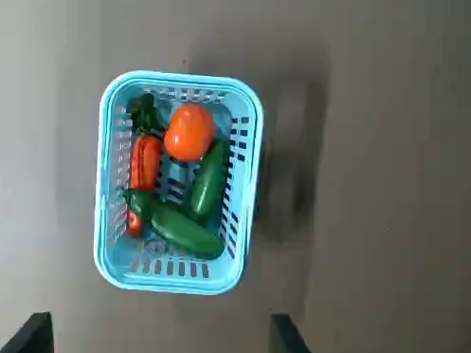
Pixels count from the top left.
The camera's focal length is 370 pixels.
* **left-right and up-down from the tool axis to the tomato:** Right by 1.7 centimeters, up by 9.2 centimeters.
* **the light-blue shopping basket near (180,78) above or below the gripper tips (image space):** Above.
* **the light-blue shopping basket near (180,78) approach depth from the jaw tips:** 30.0 centimeters.
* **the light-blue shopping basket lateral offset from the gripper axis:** Right by 0.3 centimeters.
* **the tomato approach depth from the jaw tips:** 37.4 centimeters.
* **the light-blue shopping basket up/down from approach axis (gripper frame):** Up by 15.2 centimeters.
